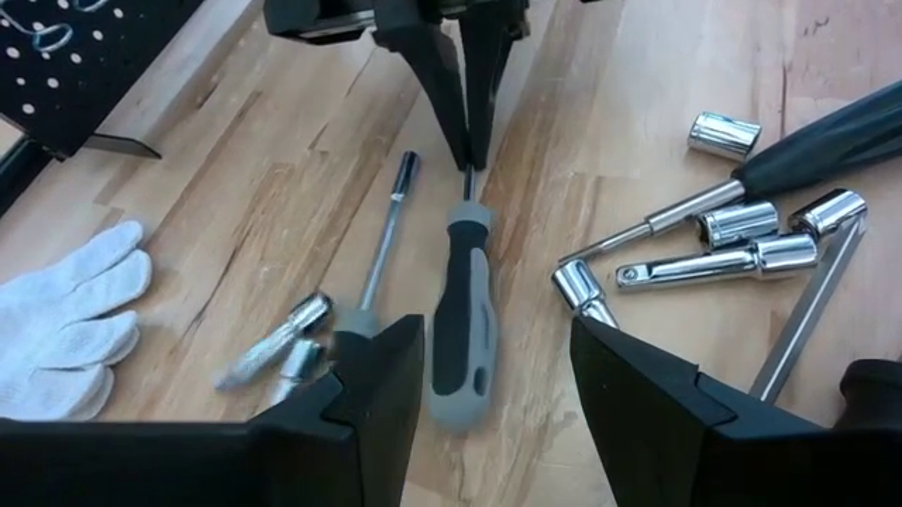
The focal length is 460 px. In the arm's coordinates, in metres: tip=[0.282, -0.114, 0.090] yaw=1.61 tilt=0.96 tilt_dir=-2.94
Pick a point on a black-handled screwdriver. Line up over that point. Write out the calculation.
Black-handled screwdriver: pixel (461, 344)
Where the gripper would land: (531, 425)
Error right in the picture: about -0.023 m
Error up in the picture: about 0.028 m
Picture right, in the arm's axes = (cos(yaw), sin(yaw)) = (cos(1.61), sin(1.61)) = (-0.039, 0.999)
Picture up, in the arm's axes = (-sin(yaw), cos(yaw)) = (-0.999, -0.039)
Move = error right * picture right + error up * picture up = -0.023 * (-0.039, 0.999) + 0.028 * (-0.999, -0.039) = (-0.027, -0.024) m
Goal = tip + move = (0.282, -0.114) + (-0.027, -0.024) = (0.255, -0.138) m
Length of the move = sqrt((-0.027)^2 + (-0.024)^2) = 0.036 m
Lined up before the move (within 0.02 m)? 0.036 >= 0.02, so no
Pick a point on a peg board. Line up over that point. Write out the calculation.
Peg board: pixel (64, 85)
Where the gripper would land: (531, 425)
Error right in the picture: about -0.316 m
Error up in the picture: about 0.246 m
Picture right, in the arm's axes = (cos(yaw), sin(yaw)) = (cos(1.61), sin(1.61)) = (-0.039, 0.999)
Picture up, in the arm's axes = (-sin(yaw), cos(yaw)) = (-0.999, -0.039)
Move = error right * picture right + error up * picture up = -0.316 * (-0.039, 0.999) + 0.246 * (-0.999, -0.039) = (-0.233, -0.325) m
Goal = tip + move = (0.282, -0.114) + (-0.233, -0.325) = (0.049, -0.439) m
Length of the move = sqrt((-0.233)^2 + (-0.325)^2) = 0.400 m
Lined up before the move (within 0.02 m)? 0.400 >= 0.02, so no
